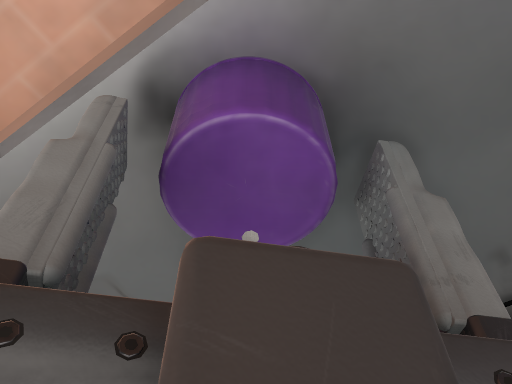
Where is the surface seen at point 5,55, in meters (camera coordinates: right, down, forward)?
(-0.591, -0.322, 1.051)

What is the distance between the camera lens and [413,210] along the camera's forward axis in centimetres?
12.4

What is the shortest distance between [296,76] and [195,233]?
0.064 meters

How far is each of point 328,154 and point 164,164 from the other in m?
0.049

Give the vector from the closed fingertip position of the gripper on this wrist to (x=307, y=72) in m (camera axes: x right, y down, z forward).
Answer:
(0.020, -0.029, 0.000)

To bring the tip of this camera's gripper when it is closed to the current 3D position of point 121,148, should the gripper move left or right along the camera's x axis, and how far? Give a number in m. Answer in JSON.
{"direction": "left", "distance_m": 0.041}

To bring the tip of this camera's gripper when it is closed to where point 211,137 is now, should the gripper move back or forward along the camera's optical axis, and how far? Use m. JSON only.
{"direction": "back", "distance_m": 0.029}

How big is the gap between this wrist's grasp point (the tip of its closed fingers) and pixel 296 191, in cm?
2.7

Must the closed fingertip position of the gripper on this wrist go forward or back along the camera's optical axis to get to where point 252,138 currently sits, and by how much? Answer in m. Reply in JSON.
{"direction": "back", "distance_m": 0.029}

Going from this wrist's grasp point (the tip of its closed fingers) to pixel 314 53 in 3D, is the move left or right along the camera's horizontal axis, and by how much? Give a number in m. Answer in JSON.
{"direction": "right", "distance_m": 0.022}

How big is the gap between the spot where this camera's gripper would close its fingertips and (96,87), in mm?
61

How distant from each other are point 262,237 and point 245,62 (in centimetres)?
6.0

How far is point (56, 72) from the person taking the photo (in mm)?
1077

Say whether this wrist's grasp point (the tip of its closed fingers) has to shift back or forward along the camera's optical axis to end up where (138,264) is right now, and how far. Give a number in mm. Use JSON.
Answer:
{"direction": "forward", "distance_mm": 60}

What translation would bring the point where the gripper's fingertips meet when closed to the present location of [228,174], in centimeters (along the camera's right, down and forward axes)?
(-0.6, 0.8, -2.1)

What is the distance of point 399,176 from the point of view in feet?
0.450

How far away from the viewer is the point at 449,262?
4.27 inches

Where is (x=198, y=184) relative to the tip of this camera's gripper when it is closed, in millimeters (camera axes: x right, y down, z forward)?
(-16, 11, -19)

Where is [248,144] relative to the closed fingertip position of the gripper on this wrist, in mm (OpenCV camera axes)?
(0, 0, -28)

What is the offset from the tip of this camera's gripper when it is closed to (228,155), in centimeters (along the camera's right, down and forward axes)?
(-0.6, 0.3, -2.6)
